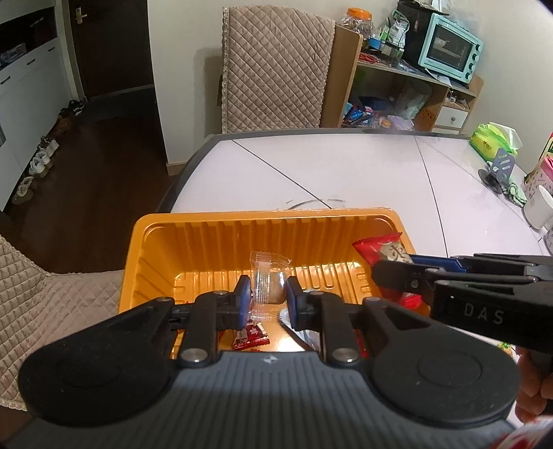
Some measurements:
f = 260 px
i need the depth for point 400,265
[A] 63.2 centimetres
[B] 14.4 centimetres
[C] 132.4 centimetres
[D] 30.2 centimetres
B
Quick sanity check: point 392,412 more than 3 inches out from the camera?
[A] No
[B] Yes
A
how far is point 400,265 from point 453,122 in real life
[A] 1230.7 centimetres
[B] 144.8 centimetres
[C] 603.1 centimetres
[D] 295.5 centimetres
B
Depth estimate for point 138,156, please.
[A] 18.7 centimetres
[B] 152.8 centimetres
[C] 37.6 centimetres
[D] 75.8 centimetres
B
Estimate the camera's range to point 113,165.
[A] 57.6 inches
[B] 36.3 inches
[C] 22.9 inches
A
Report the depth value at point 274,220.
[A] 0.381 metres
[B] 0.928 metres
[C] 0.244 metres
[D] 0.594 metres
C
